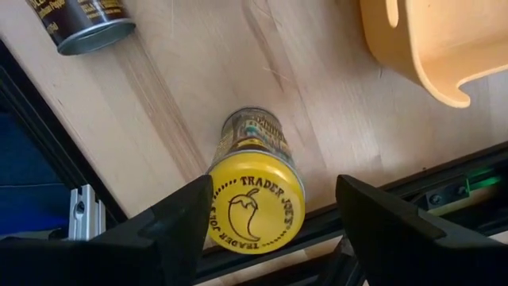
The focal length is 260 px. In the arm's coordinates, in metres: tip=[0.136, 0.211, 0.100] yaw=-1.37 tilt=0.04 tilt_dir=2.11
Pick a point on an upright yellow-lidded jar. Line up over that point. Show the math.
Upright yellow-lidded jar: pixel (255, 208)
Going straight down, the gripper lands at: (277, 186)
Gap right in the picture ≈ -0.009 m
Gap up in the picture ≈ -0.008 m
Picture right, in the arm's axes = (cos(yaw), sin(yaw)) = (cos(-1.37), sin(-1.37)) = (0.199, -0.980)
Picture up, in the arm's axes = (-sin(yaw), cos(yaw)) = (0.980, 0.199)
Move = gap right × picture right + gap up × picture up = -0.009 × (0.199, -0.980) + (-0.008) × (0.980, 0.199) = (-0.010, 0.007) m
Target = tip + move = (0.136, 0.211) + (-0.010, 0.007) = (0.126, 0.218) m
Distance to move = √((-0.010)² + 0.007²) = 0.012 m
Lined up to begin with (within 0.02 m)? 0.012 < 0.02, so yes
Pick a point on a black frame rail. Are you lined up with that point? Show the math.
Black frame rail: pixel (444, 183)
Going straight down, the gripper lands at: (277, 186)
Gap right in the picture ≈ 0.139 m
Gap up in the picture ≈ -0.049 m
Picture right, in the arm's axes = (cos(yaw), sin(yaw)) = (cos(-1.37), sin(-1.37)) = (0.199, -0.980)
Picture up, in the arm's axes = (-sin(yaw), cos(yaw)) = (0.980, 0.199)
Move = gap right × picture right + gap up × picture up = 0.139 × (0.199, -0.980) + (-0.049) × (0.980, 0.199) = (-0.020, -0.146) m
Target = tip + move = (0.136, 0.211) + (-0.020, -0.146) = (0.116, 0.065) m
Distance to move = √((-0.020)² + (-0.146)²) = 0.147 m
Lined up (within 0.02 m)? 0.147 ≥ 0.02, so no
